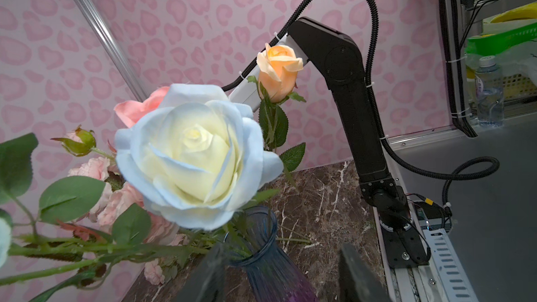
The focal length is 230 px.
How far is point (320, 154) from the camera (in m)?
0.86
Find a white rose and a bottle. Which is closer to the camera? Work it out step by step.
White rose: at (192, 156), depth: about 11.5 cm
Bottle: at (489, 88), depth: about 60.3 cm
Compare the depths: 11.5 < 60.3
Closer to the camera: white rose
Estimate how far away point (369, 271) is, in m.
0.07
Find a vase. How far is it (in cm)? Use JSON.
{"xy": [282, 290], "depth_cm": 37.2}
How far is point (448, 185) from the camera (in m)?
0.54
